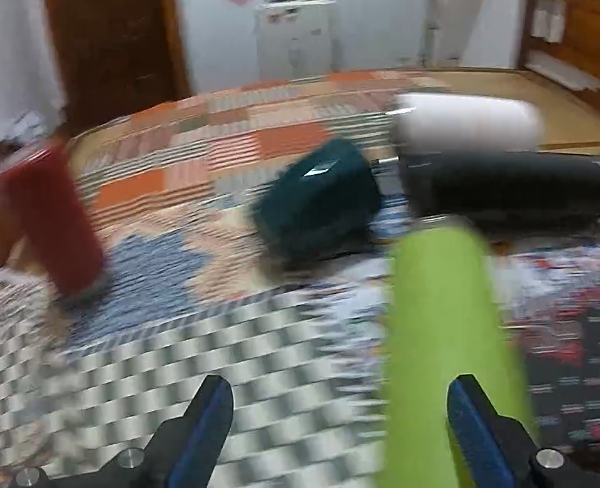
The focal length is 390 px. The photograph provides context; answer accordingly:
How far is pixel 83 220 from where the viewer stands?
0.251 metres

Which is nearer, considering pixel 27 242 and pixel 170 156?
pixel 27 242

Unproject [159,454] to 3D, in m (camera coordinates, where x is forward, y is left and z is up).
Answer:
(0.073, 0.033, -0.046)

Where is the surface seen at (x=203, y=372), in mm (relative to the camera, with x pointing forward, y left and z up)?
(217, 59, -75)

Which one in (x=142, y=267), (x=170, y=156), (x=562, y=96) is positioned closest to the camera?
(x=142, y=267)

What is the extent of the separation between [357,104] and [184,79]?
131.8 centimetres

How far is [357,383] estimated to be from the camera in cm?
19.9

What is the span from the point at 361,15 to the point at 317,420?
2.302 metres

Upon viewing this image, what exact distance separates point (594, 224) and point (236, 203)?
0.344 m

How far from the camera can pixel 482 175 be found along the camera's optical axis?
0.826 feet

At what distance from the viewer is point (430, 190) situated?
9.87 inches

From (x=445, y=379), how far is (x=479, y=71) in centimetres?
168.9

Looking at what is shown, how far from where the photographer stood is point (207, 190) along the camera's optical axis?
0.754 m

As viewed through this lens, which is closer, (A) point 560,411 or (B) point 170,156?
(A) point 560,411

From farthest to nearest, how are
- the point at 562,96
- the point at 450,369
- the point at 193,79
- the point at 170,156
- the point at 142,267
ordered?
the point at 193,79 > the point at 562,96 > the point at 170,156 > the point at 142,267 > the point at 450,369

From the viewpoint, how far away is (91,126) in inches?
97.31

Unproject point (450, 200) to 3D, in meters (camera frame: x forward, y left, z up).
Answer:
(0.253, -0.104, 0.032)

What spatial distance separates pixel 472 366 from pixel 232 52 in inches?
85.85

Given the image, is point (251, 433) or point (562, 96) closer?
point (251, 433)

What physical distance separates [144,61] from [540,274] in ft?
9.033

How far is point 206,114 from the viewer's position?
111.2 cm

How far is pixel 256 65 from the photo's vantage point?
2.024m

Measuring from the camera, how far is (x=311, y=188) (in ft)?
0.821
